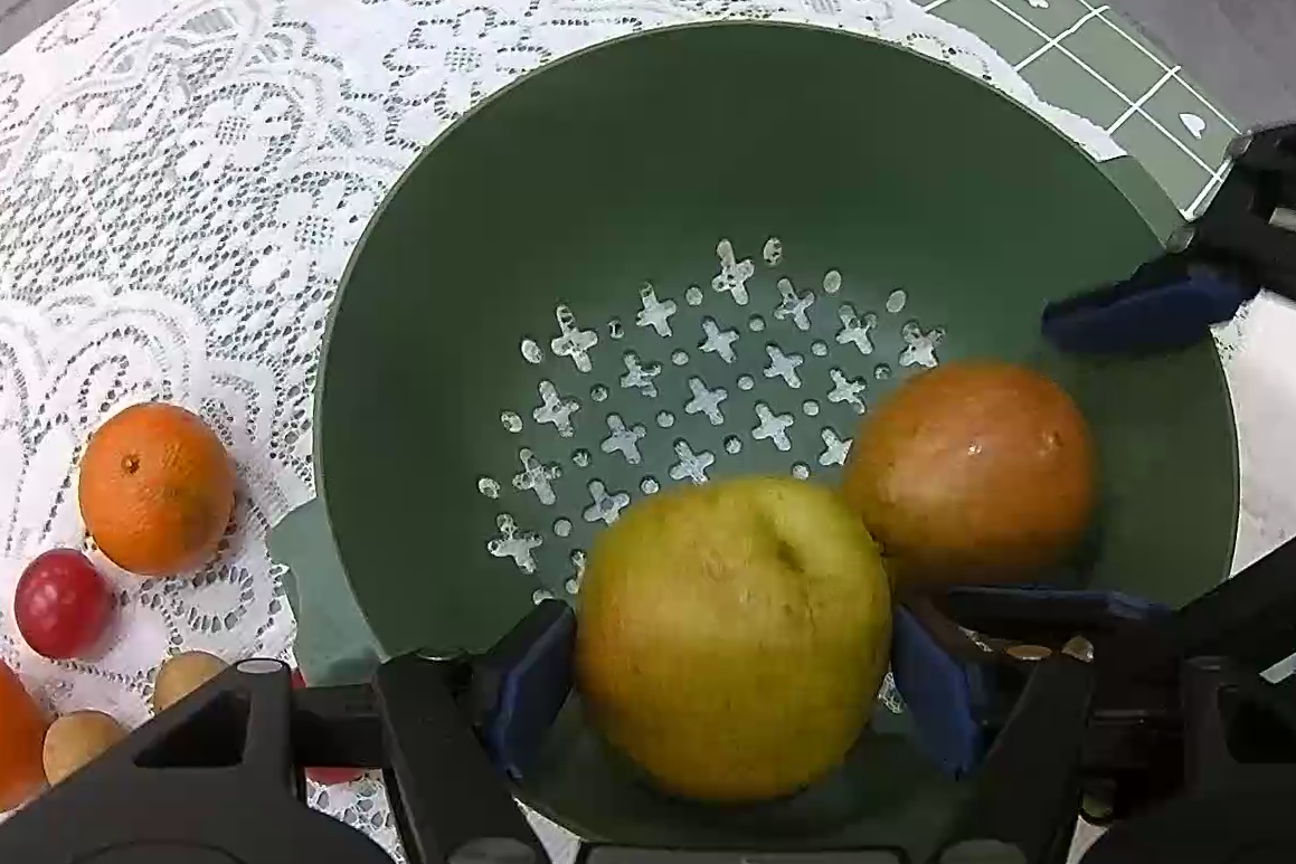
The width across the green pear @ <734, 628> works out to 5.1 centimeters.
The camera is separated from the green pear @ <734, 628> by 12.4 centimeters.
